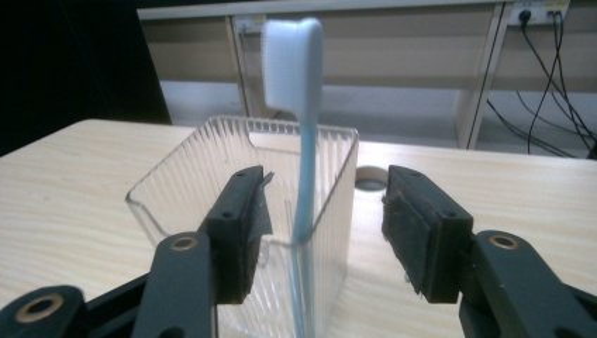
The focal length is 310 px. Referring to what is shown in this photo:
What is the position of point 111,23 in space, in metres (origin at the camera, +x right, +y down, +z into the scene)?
(-0.724, -0.574, 1.182)

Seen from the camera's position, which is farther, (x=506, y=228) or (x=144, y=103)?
(x=144, y=103)

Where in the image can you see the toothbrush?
(303,141)

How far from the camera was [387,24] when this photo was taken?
126.5 cm

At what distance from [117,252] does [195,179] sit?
0.430 ft

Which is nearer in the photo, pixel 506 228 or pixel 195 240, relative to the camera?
pixel 195 240

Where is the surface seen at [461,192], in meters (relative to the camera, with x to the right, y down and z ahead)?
(0.165, 0.022, 0.306)

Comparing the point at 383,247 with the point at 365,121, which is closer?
the point at 383,247

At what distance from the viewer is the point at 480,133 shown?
1.604 meters

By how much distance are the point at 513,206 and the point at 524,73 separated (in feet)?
4.008

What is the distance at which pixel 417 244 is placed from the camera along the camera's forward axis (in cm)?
7.9

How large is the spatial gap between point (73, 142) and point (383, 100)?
6.398 ft

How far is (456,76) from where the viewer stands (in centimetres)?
130.3

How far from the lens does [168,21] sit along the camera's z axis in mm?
1589

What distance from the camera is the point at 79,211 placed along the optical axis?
33.0cm

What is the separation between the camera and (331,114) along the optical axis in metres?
2.005

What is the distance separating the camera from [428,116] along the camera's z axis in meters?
1.868

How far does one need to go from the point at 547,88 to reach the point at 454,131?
51.8cm

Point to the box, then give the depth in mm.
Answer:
(210,183), 227 mm
